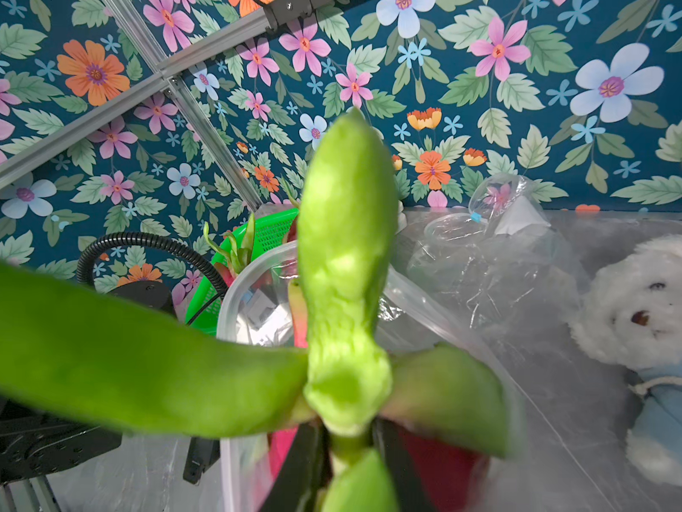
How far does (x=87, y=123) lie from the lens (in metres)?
0.572

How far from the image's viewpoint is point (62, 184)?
0.577m

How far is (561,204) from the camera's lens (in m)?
0.499

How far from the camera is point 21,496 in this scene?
20.52 inches

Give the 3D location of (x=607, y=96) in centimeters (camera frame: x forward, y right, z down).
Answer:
(37.4, 35.0, -19.6)

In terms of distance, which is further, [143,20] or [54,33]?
[143,20]

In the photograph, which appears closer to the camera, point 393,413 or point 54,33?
point 393,413

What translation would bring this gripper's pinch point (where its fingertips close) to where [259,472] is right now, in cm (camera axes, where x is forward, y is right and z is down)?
(8.3, -5.0, 7.6)

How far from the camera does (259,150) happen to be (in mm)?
757

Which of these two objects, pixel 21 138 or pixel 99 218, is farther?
pixel 99 218

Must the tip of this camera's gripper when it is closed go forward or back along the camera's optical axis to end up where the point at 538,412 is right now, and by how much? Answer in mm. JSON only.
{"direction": "forward", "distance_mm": 238}

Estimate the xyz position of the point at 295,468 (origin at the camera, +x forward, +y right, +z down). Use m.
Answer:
(0.067, -0.010, 0.046)

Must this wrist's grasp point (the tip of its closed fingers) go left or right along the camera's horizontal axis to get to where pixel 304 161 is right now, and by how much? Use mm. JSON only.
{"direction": "left", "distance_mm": 91}

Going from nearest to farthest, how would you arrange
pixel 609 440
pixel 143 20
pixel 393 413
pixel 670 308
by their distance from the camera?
pixel 393 413, pixel 670 308, pixel 609 440, pixel 143 20

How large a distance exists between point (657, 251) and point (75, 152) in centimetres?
94.6

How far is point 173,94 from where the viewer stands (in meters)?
0.697

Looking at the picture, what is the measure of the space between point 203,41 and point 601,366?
31.94 inches

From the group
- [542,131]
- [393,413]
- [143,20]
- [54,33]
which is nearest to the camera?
[393,413]

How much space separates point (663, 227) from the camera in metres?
0.414

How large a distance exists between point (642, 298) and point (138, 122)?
3.031 feet

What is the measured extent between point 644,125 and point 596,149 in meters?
0.053

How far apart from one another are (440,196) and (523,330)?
0.300m

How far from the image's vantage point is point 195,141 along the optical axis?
0.780 metres

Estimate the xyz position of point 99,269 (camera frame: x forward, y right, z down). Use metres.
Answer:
(0.650, -0.553, 0.029)

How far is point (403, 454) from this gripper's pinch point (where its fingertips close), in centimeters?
3.0

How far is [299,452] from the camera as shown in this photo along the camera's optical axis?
0.071 m
